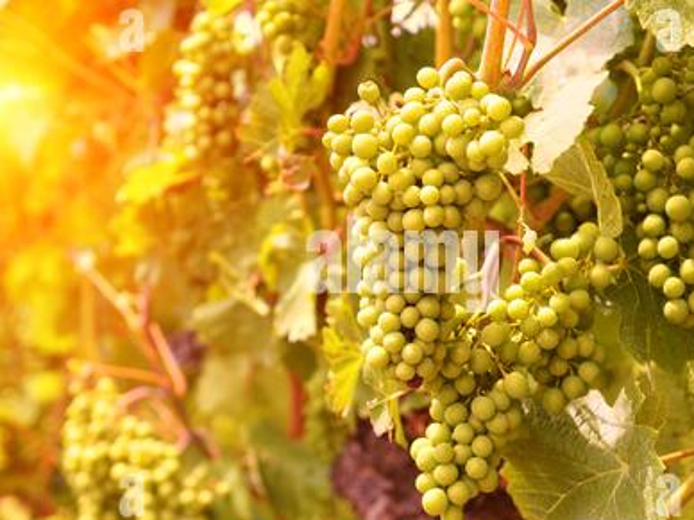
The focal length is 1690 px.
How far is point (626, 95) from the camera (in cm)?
99.3
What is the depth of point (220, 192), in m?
1.30
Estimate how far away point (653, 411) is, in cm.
91.9
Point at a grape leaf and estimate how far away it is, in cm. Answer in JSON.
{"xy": [678, 340], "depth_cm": 92.1}
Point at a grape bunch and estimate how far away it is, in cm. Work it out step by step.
Pixel: (417, 204)
Endpoints: (392, 376), (446, 65)
Apparent size = sqrt((446 - 392)**2 + (376 - 65)**2) = 316 px
True size ~ 15.7 cm
Depth = focal length * true size / apparent size = 1690 * 15.7 / 316 = 84.0 cm
